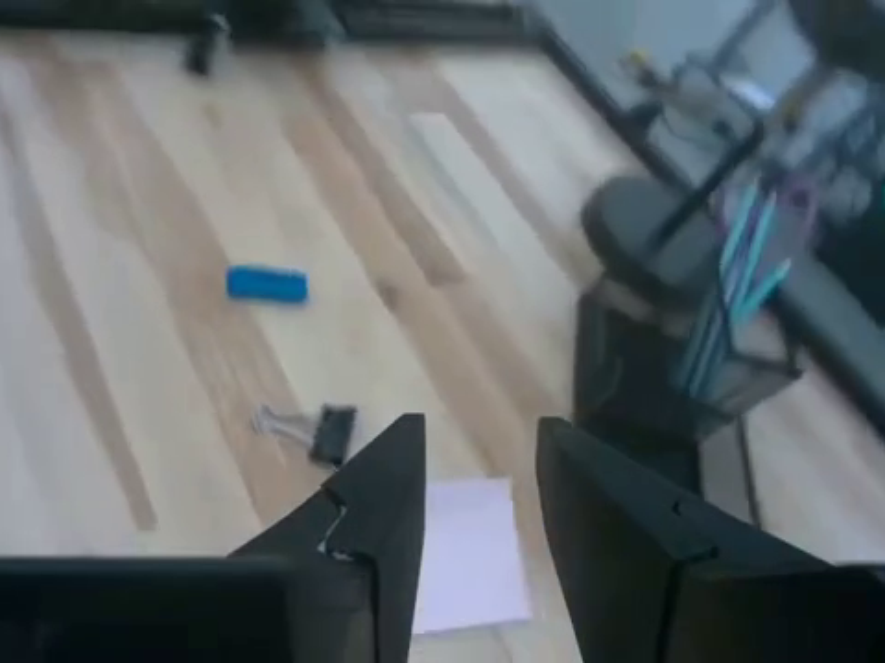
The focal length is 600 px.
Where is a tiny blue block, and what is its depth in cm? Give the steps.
Pixel: (268, 286)
Endpoints: (225, 281), (308, 286)
Span in the image = sqrt((308 - 225)^2 + (286 - 281)^2) = 83 px
Actual span: about 5.1 cm
Depth = focal length * actual span / span in the image = 600 * 5.1 / 83 = 36.9 cm
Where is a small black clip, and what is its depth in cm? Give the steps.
Pixel: (323, 431)
Endpoints: (256, 428), (351, 437)
Span in the image = sqrt((351 - 256)^2 + (437 - 428)^2) = 95 px
Actual span: about 5.3 cm
Depth = focal length * actual span / span in the image = 600 * 5.3 / 95 = 33.5 cm
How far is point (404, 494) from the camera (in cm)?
7.5
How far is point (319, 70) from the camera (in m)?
0.54
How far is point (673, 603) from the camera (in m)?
0.06
